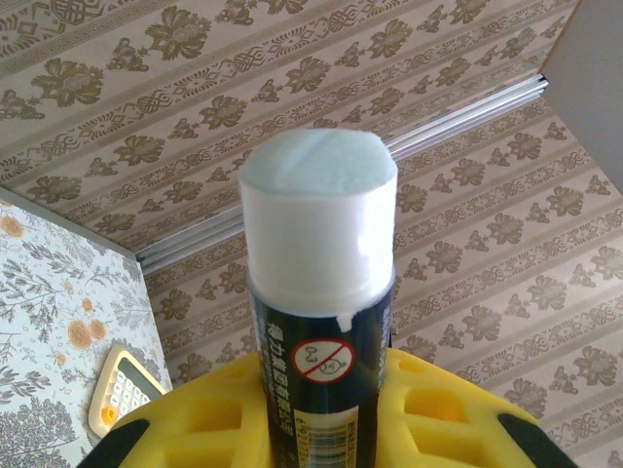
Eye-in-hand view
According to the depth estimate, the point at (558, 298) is 70.1 cm from the camera.
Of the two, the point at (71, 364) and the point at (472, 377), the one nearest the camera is the point at (71, 364).
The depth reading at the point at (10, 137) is 45.3 cm.
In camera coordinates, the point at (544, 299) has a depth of 70.4 cm.
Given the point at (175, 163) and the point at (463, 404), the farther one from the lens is the point at (175, 163).
